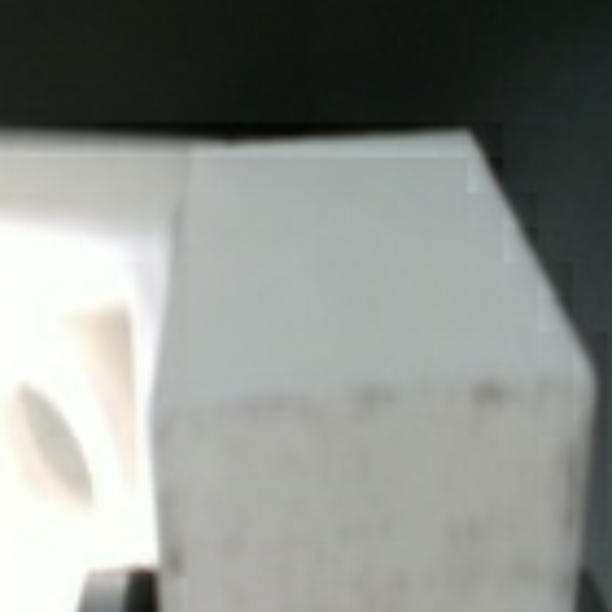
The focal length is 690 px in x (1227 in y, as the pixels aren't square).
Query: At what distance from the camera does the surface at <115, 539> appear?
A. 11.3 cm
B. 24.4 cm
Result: A.
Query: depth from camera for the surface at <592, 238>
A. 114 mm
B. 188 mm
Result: A.
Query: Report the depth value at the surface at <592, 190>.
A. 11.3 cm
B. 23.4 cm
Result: A.
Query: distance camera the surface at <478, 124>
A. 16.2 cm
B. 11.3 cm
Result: B.
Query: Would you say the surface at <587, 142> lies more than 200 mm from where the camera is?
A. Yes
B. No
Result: B.
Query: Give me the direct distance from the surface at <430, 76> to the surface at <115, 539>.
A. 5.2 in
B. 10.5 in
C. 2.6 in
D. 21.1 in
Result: C.
